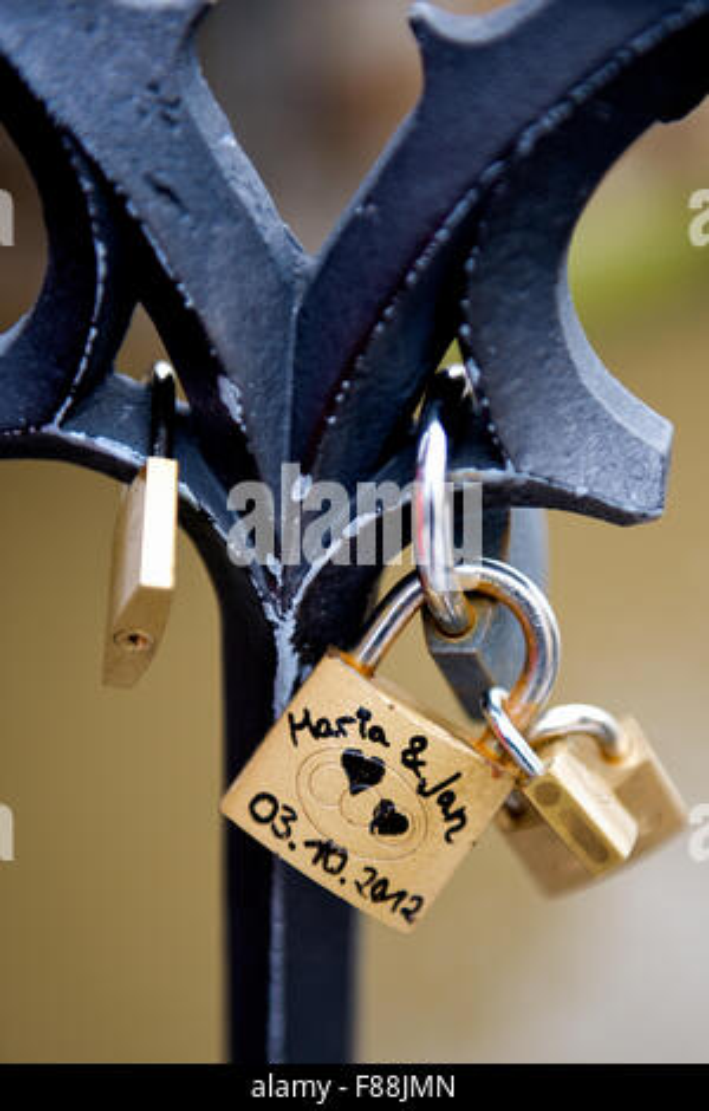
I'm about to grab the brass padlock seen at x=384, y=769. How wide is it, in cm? approx. 3.9cm
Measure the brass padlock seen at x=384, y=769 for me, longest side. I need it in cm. approx. 6.3cm
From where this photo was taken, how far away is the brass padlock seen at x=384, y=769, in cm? approx. 36.5cm
